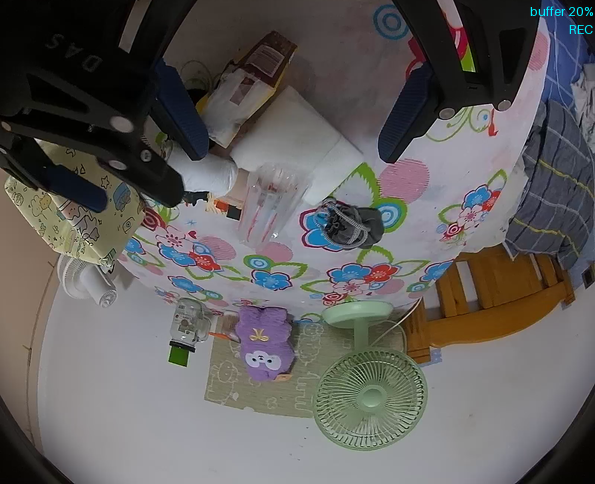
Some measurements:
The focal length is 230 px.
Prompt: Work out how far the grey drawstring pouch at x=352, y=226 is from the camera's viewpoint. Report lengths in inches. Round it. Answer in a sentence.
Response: I'd estimate 9 inches.

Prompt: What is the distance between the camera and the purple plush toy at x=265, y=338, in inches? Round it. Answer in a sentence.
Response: It's 19 inches away.

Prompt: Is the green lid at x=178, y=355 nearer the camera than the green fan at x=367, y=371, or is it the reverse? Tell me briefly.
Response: The green fan, by the look of it.

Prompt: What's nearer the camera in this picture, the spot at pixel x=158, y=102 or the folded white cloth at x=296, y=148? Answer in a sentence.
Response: The spot at pixel x=158, y=102 is nearer.

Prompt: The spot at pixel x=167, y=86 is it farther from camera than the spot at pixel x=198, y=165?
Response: no

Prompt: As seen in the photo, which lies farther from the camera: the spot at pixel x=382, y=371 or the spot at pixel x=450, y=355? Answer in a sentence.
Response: That's the spot at pixel x=450, y=355.

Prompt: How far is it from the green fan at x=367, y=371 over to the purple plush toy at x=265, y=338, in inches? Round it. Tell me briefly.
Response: Straight line: 10 inches.

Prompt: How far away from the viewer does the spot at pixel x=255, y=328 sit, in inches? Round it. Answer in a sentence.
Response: It's about 19 inches away.

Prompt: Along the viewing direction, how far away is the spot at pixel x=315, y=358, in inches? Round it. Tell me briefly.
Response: 22 inches.

